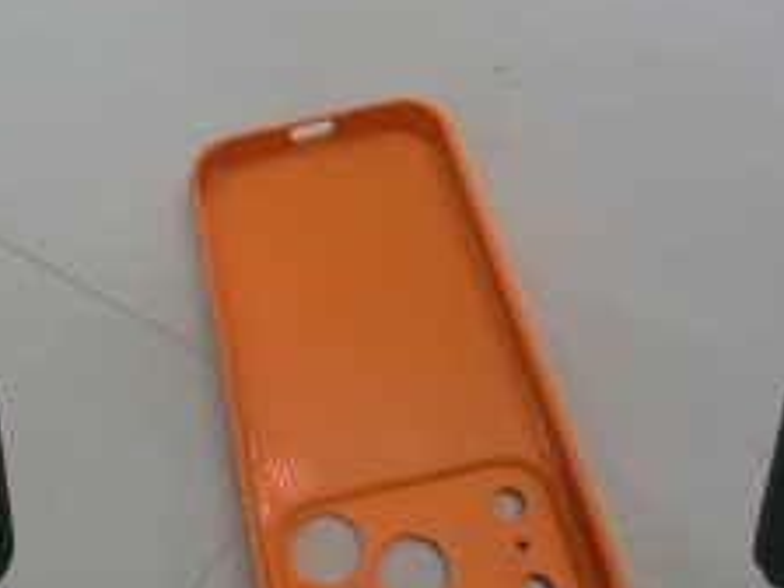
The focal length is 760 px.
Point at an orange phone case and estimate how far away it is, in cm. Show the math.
Location: (397, 421)
Endpoints: (233, 435), (540, 365)
Size in the image = sqrt((540 - 233)**2 + (435 - 365)**2) = 315 px
True size ~ 7.8 cm
Depth = focal length * true size / size in the image = 760 * 7.8 / 315 = 18.8 cm
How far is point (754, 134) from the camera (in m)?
0.217
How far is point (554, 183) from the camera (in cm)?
21.6
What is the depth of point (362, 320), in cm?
20.3
